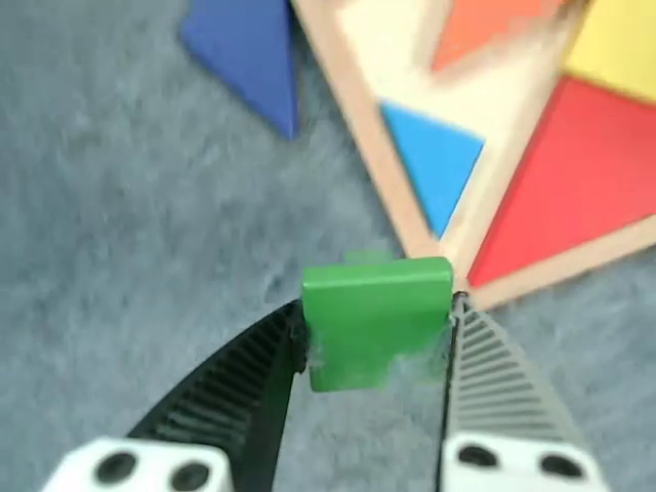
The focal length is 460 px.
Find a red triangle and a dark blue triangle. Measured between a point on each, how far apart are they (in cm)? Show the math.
Red triangle: at (584, 181), depth ≈ 14.2 cm
Dark blue triangle: at (238, 38), depth ≈ 14.1 cm
Offset in the image plane ≈ 11.4 cm
Depth offset = 14.2 - 14.1 = 0.1 cm
Total distance = sqrt(offset in the image plane^2 + depth offset^2) = sqrt(11.4^2 + 0.1^2) = 11.4 cm
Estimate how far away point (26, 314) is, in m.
0.186
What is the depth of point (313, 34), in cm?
13.9
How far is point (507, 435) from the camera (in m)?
0.078
